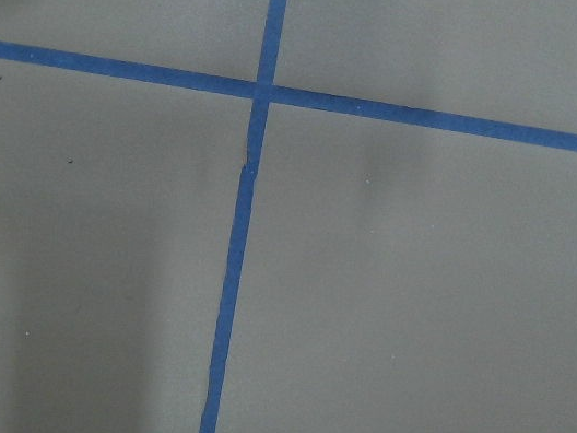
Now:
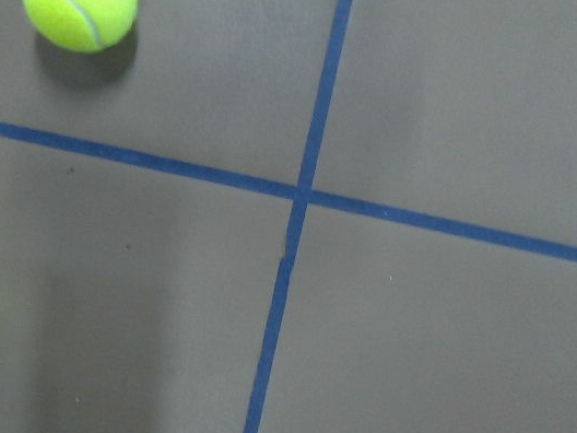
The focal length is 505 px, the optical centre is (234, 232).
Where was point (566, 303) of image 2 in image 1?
[567, 200]
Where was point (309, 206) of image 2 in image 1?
[272, 104]
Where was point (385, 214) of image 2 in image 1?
[358, 109]
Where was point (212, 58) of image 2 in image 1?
out of view
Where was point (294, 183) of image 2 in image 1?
[253, 78]
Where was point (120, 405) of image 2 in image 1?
[76, 337]
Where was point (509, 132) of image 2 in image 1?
[497, 6]
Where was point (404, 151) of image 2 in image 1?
[377, 34]
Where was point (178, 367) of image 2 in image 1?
[136, 294]
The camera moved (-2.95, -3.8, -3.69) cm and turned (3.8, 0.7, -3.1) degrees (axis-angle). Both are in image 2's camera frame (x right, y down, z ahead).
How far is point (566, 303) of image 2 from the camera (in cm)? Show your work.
In image 1: (567, 200)
Lens distortion: small
Corrected for the turn = (567, 200) rotated by (-3.8, -0.7, 3.1) degrees = (558, 251)
Shift in y = 251 - 303 = -52 px
Pixels from centre = 251 - 232 = 19 px
Depth = (focal length * move down - pixels from centre * move ahead) / shift = (505 * (-3.8) - 19 * (-3.69)) / (-52) = (-1919 - (-70.11)) / (-52) = -1848.89 / (-52) = 35.6 cm
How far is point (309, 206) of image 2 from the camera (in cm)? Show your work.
In image 1: (272, 104)
Lens distortion: small
Corrected for the turn = (272, 104) rotated by (-3.8, -0.7, 3.1) degrees = (271, 141)
Shift in y = 141 - 206 = -65 px
Pixels from centre = 141 - 232 = -91 px
Depth = (focal length * move down - pixels from centre * move ahead) / shift = (505 * (-3.8) - (-91) * (-3.69)) / (-65) = (-1919 - 335.79) / (-65) = -2254.79 / (-65) = 34.7 cm
